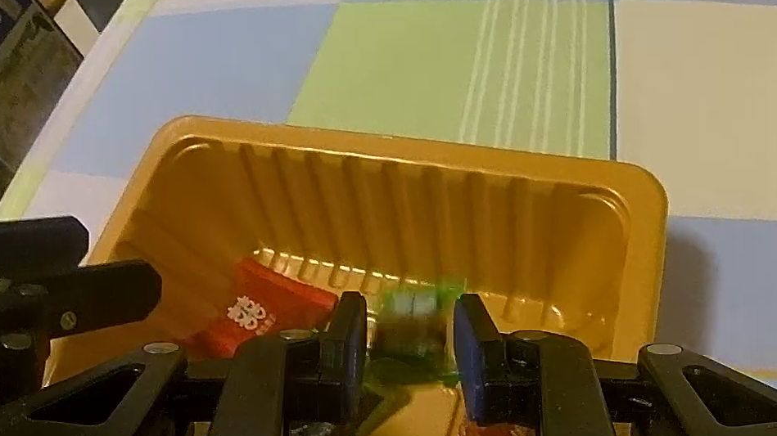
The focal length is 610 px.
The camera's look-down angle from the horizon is 55 deg.
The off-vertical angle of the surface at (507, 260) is 15 deg.
